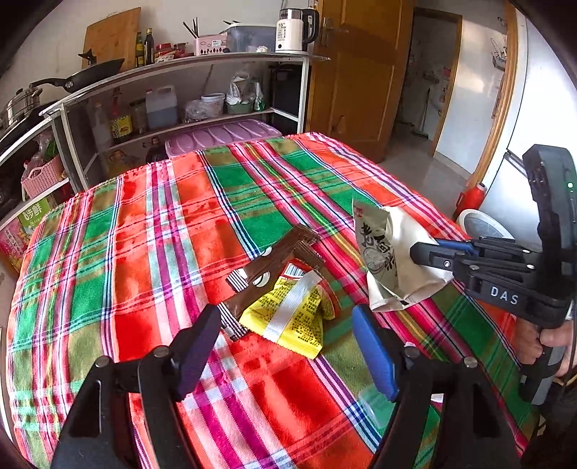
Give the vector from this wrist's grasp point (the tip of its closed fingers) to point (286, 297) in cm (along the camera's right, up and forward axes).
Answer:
(0.1, 0.5, 0.1)

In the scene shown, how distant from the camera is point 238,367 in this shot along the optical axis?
11.9 centimetres

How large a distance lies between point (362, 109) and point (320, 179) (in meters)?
1.248

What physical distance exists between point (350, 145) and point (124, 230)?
1.422 m

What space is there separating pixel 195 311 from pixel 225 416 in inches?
2.91

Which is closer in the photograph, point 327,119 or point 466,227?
point 466,227

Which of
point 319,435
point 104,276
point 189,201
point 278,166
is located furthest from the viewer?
point 278,166

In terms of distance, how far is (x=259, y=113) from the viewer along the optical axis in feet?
3.415

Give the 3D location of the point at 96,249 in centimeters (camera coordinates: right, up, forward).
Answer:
(-20.0, -0.1, 17.3)

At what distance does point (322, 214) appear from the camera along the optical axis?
0.228 metres

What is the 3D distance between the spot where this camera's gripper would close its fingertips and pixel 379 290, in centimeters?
6.4

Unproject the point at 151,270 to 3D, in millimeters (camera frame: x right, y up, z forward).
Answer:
(-113, -18, 163)

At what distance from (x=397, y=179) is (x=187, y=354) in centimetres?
34.6

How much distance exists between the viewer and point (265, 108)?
1070mm

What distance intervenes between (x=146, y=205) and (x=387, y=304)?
265 millimetres

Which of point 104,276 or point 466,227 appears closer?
point 104,276

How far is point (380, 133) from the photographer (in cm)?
135.0

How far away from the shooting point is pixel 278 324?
0.404ft

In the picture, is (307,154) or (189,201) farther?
(307,154)

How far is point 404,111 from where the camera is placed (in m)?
2.399

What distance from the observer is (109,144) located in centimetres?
72.6

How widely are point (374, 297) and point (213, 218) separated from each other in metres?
0.163

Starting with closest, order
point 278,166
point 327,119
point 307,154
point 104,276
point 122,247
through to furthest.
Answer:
point 104,276
point 122,247
point 278,166
point 307,154
point 327,119

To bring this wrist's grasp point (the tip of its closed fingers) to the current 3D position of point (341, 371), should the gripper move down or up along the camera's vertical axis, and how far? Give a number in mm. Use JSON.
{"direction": "down", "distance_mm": 43}

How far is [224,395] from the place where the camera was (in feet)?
0.347

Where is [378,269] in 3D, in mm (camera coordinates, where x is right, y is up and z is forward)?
(62, -14, 140)

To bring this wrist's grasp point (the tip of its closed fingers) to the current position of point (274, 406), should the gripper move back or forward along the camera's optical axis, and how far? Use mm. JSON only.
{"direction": "back", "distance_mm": 26}
